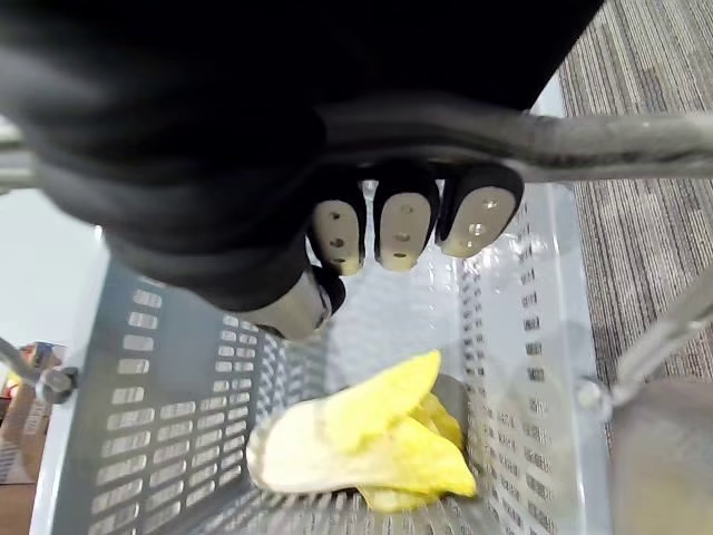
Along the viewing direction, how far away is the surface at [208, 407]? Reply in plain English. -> From the lens, the surface at [208, 407] is about 11.1 inches away.
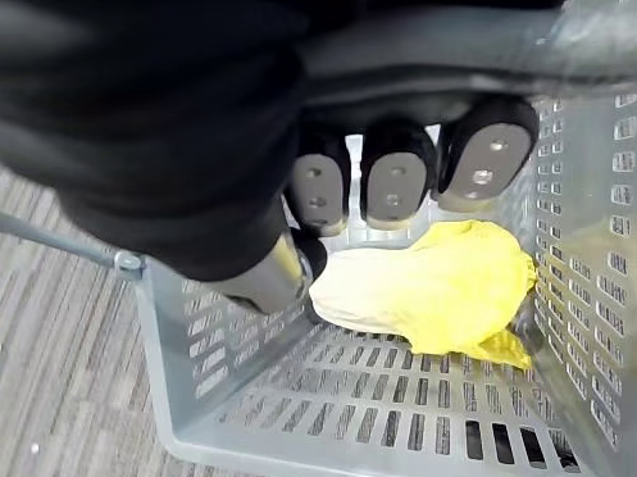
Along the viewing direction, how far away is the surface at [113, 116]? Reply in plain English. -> From the lens, the surface at [113, 116] is about 1.9 inches away.
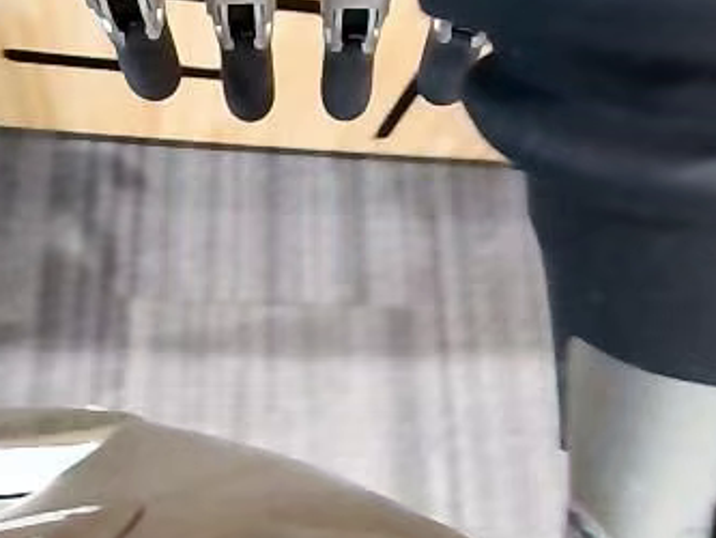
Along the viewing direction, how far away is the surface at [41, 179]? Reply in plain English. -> From the lens, the surface at [41, 179] is about 26.7 inches away.
